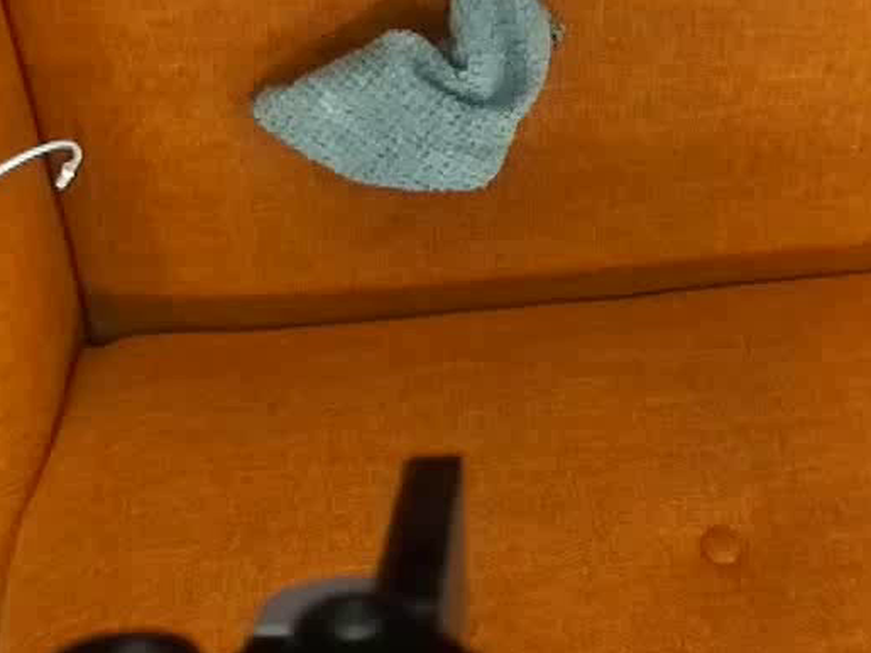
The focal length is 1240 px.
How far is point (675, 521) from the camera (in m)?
0.71
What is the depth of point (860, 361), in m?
0.81
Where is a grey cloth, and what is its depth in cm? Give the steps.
Position in the image: (410, 114)
Edge pixels: (329, 168), (552, 20)
Size in pixels = √((552 − 329)² + (168 − 20)²) = 268 px
Actual size ≈ 16.1 cm
Distance from the camera = focal length × actual size ÷ size in pixels = 1240 × 16.1 ÷ 268 = 74.5 cm
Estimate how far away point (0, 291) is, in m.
0.72
